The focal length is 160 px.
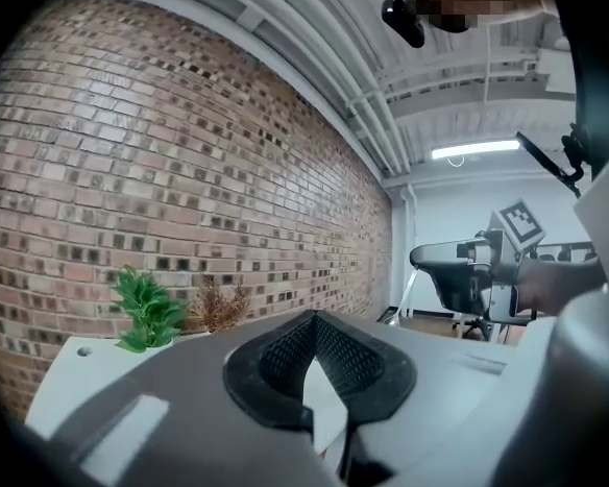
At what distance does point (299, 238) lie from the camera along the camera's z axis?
38.55 inches

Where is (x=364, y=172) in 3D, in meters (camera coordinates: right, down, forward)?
(0.778, -0.927, 1.859)

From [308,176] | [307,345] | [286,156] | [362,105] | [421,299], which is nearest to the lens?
[307,345]

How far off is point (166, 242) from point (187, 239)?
0.256ft

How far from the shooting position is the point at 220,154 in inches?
23.53

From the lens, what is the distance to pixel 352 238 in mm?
1551

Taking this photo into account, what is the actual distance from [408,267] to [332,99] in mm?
2913

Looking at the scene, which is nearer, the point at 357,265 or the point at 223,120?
the point at 223,120

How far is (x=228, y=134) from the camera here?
61.2 cm

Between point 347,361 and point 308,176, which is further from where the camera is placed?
point 308,176

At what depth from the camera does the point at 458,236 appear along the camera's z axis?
2117mm

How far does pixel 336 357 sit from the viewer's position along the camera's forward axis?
8.2cm

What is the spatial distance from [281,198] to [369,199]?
1522 millimetres

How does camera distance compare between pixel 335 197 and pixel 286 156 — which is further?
pixel 335 197

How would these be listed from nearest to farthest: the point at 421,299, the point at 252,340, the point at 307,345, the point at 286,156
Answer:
1. the point at 252,340
2. the point at 307,345
3. the point at 286,156
4. the point at 421,299

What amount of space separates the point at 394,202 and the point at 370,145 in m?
1.46

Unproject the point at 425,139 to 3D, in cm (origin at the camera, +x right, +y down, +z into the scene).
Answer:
(189.5, -163.7, 179.1)

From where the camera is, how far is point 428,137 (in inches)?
68.45

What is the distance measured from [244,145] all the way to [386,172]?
269.4cm

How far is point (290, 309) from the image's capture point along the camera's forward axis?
0.92 meters

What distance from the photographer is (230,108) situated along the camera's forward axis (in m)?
0.60

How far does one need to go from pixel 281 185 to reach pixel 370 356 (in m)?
0.90

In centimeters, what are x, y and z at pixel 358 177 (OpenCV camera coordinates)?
(62.3, -76.8, 169.0)
